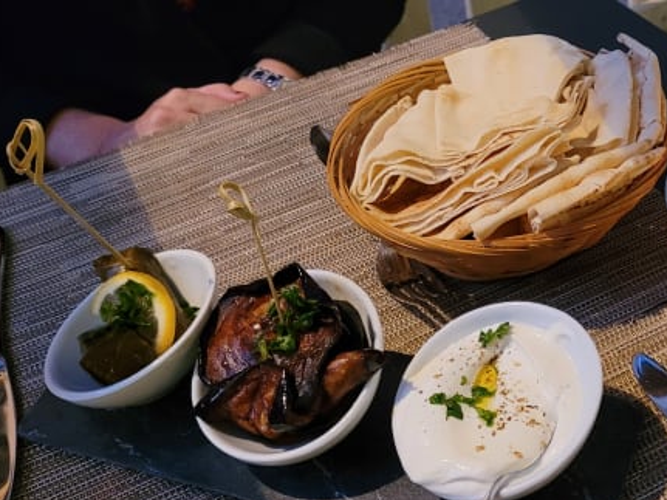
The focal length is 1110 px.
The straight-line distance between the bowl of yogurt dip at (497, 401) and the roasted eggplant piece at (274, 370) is 9.0 centimeters.
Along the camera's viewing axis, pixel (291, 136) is 64.7 centimeters out.
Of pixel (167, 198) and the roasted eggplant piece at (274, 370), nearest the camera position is the roasted eggplant piece at (274, 370).
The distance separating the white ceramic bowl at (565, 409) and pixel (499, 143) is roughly 13.9 centimeters.
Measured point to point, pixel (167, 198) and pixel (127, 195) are 2.5 centimeters apart.
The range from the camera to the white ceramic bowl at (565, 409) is 42.4 centimeters.
